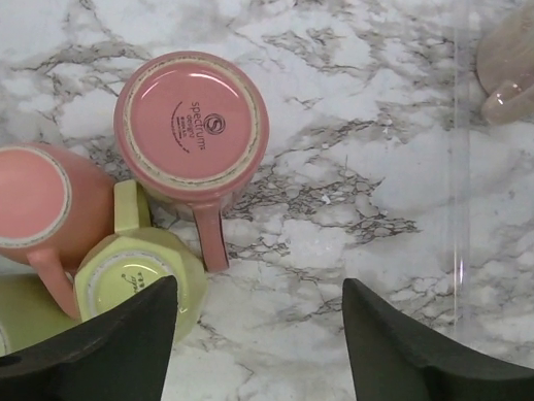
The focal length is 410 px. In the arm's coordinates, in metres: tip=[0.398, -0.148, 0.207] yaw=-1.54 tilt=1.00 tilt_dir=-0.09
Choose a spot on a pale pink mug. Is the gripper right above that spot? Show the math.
Pale pink mug: pixel (34, 200)
Where the gripper would land: (226, 283)
Gap right in the picture ≈ -0.111 m
Gap up in the picture ≈ 0.044 m
Picture right, in the arm's axes = (cos(yaw), sin(yaw)) = (cos(-1.54), sin(-1.54)) = (0.031, -1.000)
Picture up, in the arm's axes = (-sin(yaw), cos(yaw)) = (1.000, 0.031)
Move = gap right × picture right + gap up × picture up = -0.111 × (0.031, -1.000) + 0.044 × (1.000, 0.031) = (0.041, 0.112) m
Target = tip + move = (0.398, -0.148) + (0.041, 0.112) = (0.439, -0.036) m
Distance to move = √(0.041² + 0.112²) = 0.119 m
Lined up (within 0.02 m)? 0.119 ≥ 0.02, so no
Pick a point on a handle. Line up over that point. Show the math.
Handle: pixel (511, 102)
Where the gripper would land: (226, 283)
Gap right in the picture ≈ 0.222 m
Gap up in the picture ≈ 0.144 m
Picture right, in the arm's axes = (cos(yaw), sin(yaw)) = (cos(-1.54), sin(-1.54)) = (0.031, -1.000)
Picture up, in the arm's axes = (-sin(yaw), cos(yaw)) = (1.000, 0.031)
Move = gap right × picture right + gap up × picture up = 0.222 × (0.031, -1.000) + 0.144 × (1.000, 0.031) = (0.151, -0.218) m
Target = tip + move = (0.398, -0.148) + (0.151, -0.218) = (0.549, -0.366) m
Distance to move = √(0.151² + (-0.218)²) = 0.265 m
Lined up to begin with (within 0.02 m)? 0.265 ≥ 0.02, so no
